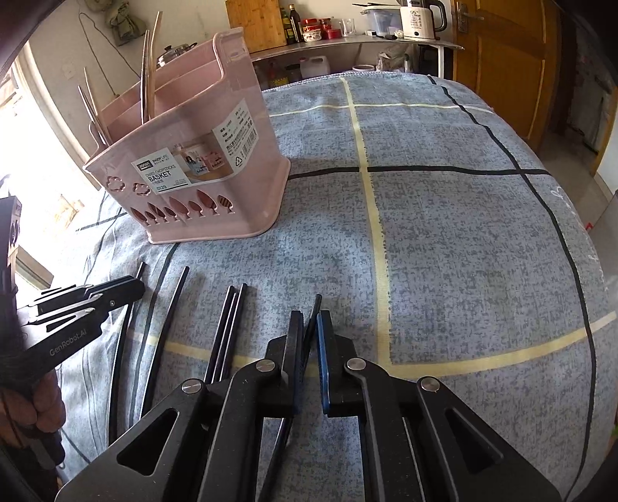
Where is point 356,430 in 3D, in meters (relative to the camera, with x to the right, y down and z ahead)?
(0.024, 0.083, 0.091)

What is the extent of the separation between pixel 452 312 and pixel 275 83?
57.05 inches

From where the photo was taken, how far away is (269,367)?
77mm

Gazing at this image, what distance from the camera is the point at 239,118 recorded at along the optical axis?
0.12 meters

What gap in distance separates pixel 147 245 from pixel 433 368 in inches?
10.15

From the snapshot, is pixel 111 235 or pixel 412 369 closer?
pixel 412 369

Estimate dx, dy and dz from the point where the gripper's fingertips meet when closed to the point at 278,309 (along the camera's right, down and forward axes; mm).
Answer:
(-18, -7, 7)

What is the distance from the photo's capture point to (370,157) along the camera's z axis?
0.19 m

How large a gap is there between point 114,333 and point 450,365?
25.2cm

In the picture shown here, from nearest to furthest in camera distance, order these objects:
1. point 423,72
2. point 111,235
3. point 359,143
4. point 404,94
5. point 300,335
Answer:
1. point 300,335
2. point 359,143
3. point 111,235
4. point 404,94
5. point 423,72

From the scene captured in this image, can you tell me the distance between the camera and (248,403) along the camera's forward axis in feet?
0.20

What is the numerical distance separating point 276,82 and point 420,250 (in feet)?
4.60

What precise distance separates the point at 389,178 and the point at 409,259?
0.08 metres

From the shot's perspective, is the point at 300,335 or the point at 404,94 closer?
the point at 300,335

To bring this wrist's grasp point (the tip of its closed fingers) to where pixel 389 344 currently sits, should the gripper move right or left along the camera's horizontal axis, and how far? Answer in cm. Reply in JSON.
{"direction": "right", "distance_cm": 4.1}

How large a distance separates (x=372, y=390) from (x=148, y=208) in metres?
0.20

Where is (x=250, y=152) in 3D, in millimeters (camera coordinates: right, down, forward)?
(-37, -71, 143)

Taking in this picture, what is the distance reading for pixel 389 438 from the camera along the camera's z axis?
45mm

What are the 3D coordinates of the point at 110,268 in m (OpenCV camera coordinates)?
(-0.221, 0.011, 0.198)

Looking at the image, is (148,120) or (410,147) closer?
(148,120)

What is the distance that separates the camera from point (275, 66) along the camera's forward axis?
100.9 cm

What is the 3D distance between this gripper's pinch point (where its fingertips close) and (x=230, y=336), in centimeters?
4.8

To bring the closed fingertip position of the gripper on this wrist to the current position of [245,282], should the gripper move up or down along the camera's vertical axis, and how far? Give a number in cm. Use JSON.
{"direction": "up", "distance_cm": 2.2}

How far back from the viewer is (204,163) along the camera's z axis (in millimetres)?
122

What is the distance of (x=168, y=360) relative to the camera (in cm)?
13.2

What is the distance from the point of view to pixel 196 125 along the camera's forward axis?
0.327ft

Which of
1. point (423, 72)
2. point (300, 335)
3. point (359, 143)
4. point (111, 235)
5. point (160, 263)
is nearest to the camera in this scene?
point (300, 335)
